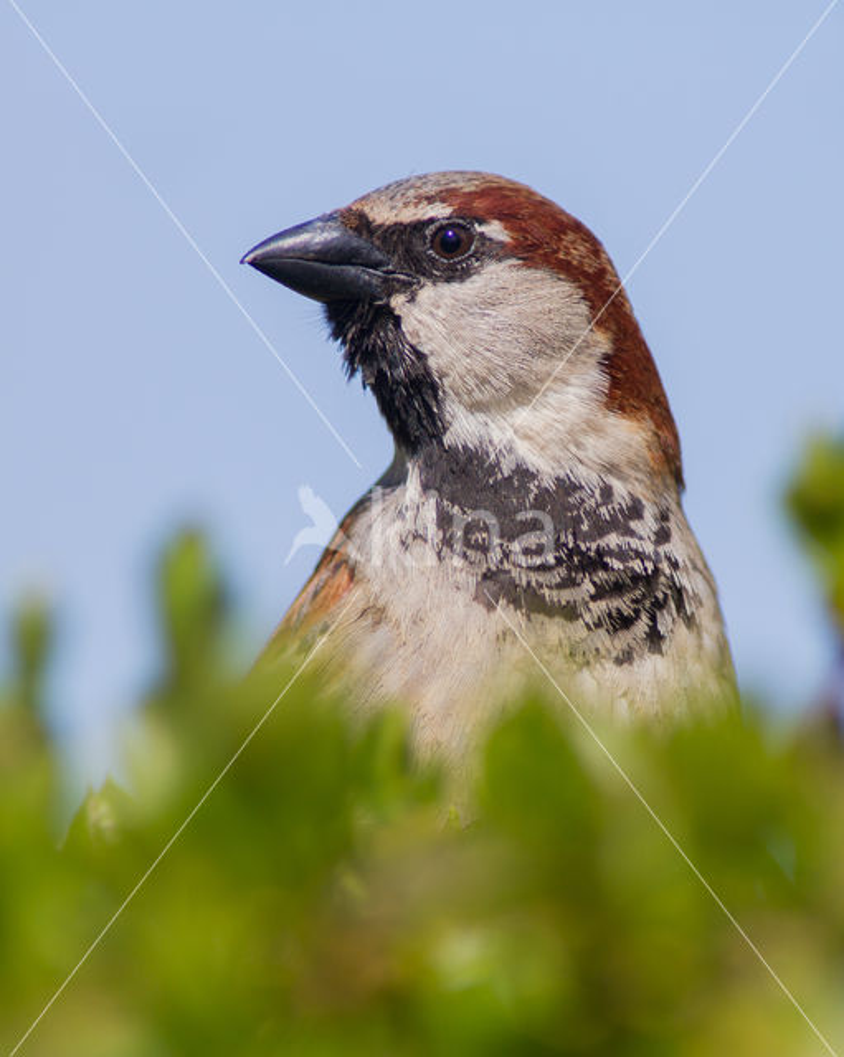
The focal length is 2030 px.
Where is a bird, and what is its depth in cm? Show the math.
Location: (501, 469)
Edge pixels: (422, 177), (575, 707)
Apparent size = √((575 − 422)² + (707 − 177)²) = 552 px
Actual size ≈ 5.1 cm
Depth = focal length × actual size / apparent size = 2030 × 5.1 / 552 = 18.8 cm
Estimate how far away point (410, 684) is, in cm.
17.0
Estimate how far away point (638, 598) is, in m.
0.177
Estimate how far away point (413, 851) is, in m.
0.102
